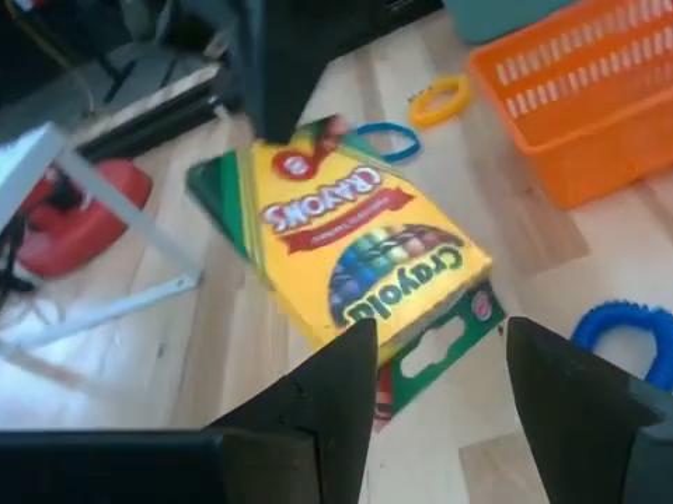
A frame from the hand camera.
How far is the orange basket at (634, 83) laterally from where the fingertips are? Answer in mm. I need to move sideways to line up with the orange basket at (634, 83), and the move is 137 mm right.
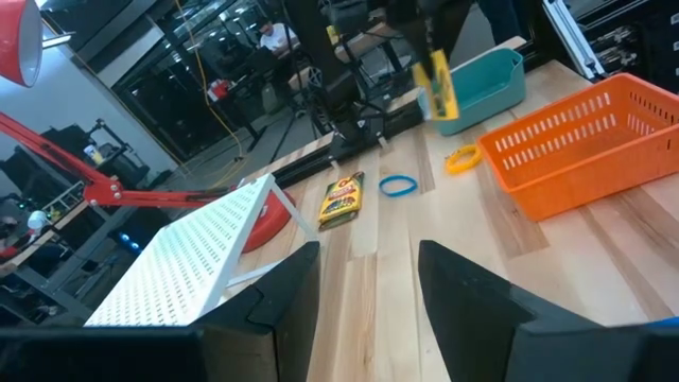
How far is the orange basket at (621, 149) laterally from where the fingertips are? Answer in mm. I need to move sideways to line up with the orange basket at (621, 149), and the move is 213 mm right.
